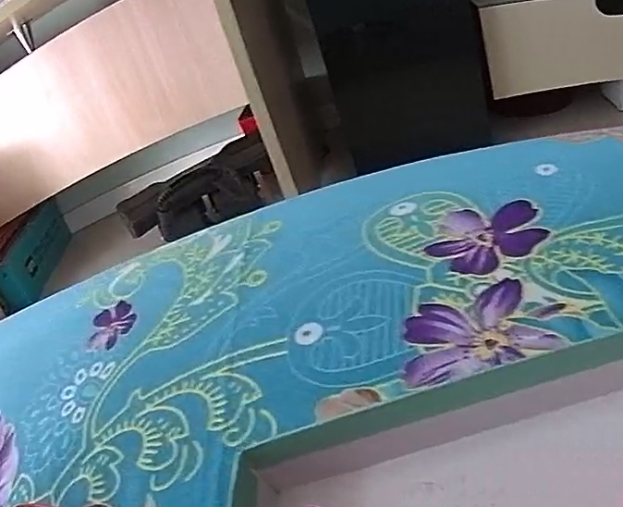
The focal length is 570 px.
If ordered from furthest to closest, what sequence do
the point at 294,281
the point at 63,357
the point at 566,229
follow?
the point at 63,357 > the point at 294,281 > the point at 566,229

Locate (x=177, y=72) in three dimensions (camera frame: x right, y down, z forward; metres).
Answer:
(-0.354, -0.462, 1.365)

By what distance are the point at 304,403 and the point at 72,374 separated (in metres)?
0.185

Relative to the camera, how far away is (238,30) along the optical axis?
881 mm

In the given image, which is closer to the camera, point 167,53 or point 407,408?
point 407,408

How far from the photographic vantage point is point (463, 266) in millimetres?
289

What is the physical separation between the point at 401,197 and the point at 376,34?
898mm

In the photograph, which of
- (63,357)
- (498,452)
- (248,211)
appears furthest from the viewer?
(248,211)

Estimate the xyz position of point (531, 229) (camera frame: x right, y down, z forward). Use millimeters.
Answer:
(118, -16, 293)

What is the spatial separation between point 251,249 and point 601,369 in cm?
23.9

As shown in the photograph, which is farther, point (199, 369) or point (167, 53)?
point (167, 53)

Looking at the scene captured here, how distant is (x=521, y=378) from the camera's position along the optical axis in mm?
196

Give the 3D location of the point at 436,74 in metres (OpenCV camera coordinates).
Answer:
(0.246, -0.399, 1.185)

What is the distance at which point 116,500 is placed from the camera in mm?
262

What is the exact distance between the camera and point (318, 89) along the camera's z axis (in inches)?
59.33

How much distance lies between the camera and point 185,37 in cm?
131.3

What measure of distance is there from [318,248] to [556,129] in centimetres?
112.5

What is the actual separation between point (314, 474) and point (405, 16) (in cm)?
108.7

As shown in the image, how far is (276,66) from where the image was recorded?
1.131 m

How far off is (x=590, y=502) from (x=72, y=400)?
0.993 ft

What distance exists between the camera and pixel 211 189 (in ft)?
3.759

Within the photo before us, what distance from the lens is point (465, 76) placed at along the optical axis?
3.871ft

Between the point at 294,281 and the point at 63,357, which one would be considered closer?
the point at 294,281
